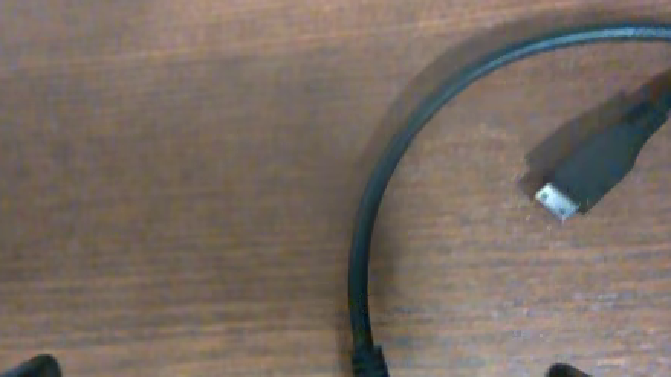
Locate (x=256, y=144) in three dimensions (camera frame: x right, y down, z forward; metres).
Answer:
(-0.026, -0.014, 0.159)

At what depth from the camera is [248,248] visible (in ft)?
0.499

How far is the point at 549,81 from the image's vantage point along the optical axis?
0.531ft

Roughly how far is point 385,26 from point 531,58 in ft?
0.156

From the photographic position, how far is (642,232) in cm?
15.1

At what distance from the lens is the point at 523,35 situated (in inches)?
6.51

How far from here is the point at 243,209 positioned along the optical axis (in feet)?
0.508

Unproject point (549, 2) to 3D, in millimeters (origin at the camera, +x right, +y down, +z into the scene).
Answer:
(69, -60, 168)

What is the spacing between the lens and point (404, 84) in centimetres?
16.3

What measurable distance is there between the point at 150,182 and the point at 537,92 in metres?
0.126

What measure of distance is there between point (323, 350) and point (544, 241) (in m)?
0.074

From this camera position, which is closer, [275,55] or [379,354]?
[379,354]

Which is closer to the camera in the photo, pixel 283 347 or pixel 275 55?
pixel 283 347

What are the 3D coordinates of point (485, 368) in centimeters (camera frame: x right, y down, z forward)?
(4.3, 5.2, 14.3)

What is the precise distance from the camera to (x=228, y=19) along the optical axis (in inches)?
6.65

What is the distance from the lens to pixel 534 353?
0.473 feet

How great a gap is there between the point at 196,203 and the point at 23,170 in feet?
0.200

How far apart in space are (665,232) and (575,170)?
0.032m

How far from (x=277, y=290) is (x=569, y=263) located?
0.087 m

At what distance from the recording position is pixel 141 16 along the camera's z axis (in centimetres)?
17.0
